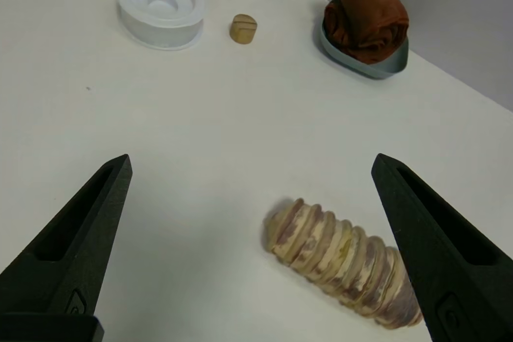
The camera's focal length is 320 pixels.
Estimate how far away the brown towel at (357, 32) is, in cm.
39.6
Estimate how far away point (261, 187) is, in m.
0.324
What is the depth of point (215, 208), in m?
0.302
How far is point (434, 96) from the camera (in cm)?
45.8
